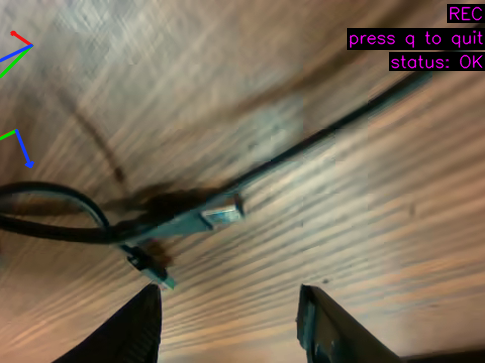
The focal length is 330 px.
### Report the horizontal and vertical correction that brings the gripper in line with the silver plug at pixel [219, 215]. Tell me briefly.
Move 0.2 in to the left and 0.4 in up.

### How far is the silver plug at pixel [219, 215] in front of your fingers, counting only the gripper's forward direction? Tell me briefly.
About 1.2 in, forward only.

